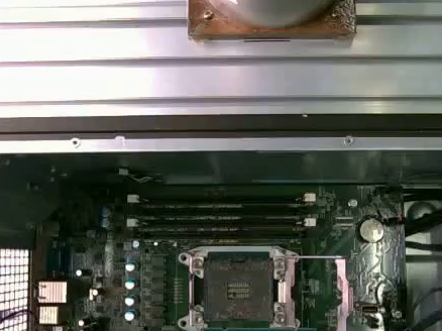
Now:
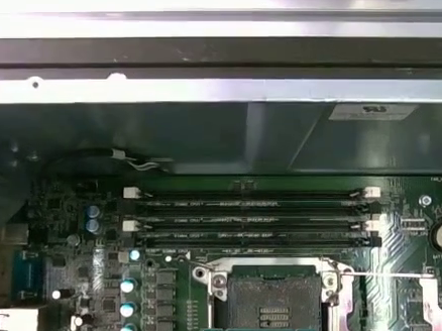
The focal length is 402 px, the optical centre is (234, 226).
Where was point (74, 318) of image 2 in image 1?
[91, 290]
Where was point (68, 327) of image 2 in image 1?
[87, 297]
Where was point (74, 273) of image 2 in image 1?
[91, 258]
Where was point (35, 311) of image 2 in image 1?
[64, 283]
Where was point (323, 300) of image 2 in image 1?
[274, 277]
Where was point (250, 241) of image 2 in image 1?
[221, 234]
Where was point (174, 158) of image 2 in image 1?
[164, 174]
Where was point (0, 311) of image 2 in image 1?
[40, 283]
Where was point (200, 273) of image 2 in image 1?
[184, 258]
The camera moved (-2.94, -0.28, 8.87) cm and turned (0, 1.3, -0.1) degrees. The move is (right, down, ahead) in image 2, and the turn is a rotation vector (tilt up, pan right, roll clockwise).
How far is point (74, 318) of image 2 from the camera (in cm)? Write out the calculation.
Match in image 1: (91, 290)
Lens distortion: small
Without the rotation = (91, 290) rotated by (0, -1.3, 0.1) degrees = (81, 290)
Disparity in y = 290 - 318 = -28 px
Pixels from centre = 290 - 226 = 64 px
Depth = (focal length × move down - pixels from centre × move ahead) / disparity = (402 × (-0.28) - 64 × 8.87) / (-28) = (-112.56 - 567.68) / (-28) = -680.24 / (-28) = 24.3 cm
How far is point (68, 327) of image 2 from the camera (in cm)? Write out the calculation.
Match in image 1: (87, 297)
Lens distortion: small
Without the rotation = (87, 297) rotated by (0, -1.3, 0.1) degrees = (76, 297)
Disparity in y = 297 - 327 = -30 px
Pixels from centre = 297 - 226 = 71 px
Depth = (focal length × move down - pixels from centre × move ahead) / disparity = (402 × (-0.28) - 71 × 8.87) / (-30) = (-112.56 - 629.77) / (-30) = -742.33 / (-30) = 24.7 cm
